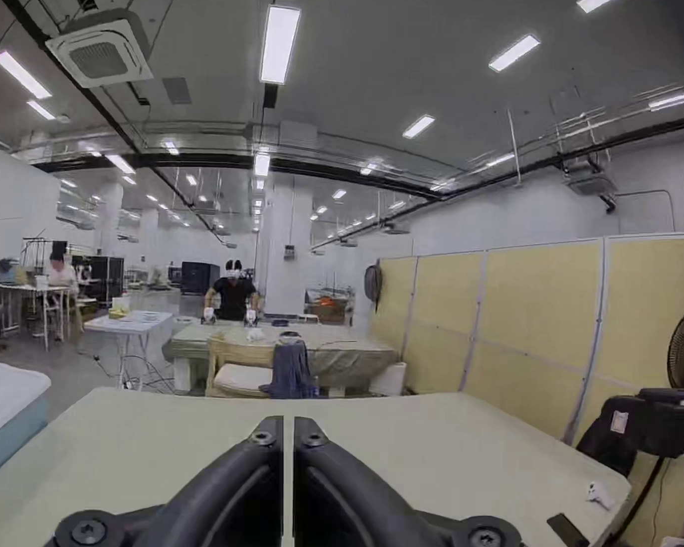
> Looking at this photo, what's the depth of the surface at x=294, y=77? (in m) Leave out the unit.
5.18
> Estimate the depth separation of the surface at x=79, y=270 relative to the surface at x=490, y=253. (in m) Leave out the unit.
2.25
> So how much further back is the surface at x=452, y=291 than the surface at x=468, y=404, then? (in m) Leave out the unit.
1.01
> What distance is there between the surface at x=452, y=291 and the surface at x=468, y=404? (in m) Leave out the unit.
1.17
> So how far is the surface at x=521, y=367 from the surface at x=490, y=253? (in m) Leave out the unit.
0.86
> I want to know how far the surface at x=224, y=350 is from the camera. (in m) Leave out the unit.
1.31
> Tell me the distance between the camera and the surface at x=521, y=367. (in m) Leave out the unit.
1.51
